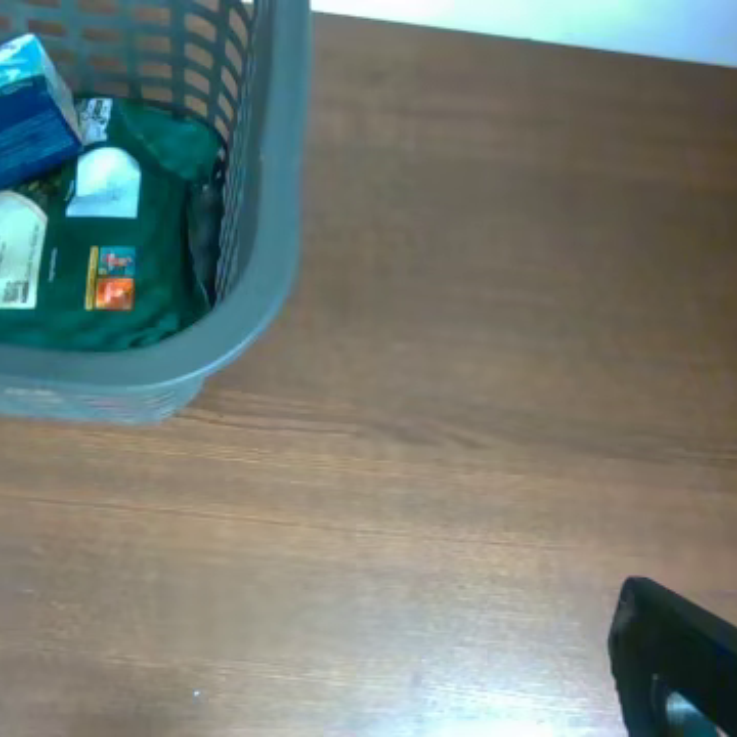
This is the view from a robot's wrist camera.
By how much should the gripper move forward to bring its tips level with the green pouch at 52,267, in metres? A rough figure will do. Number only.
0.33

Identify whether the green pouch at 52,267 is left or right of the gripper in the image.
left

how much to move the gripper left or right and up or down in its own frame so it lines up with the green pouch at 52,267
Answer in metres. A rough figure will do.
left by 0.15 / down by 0.04

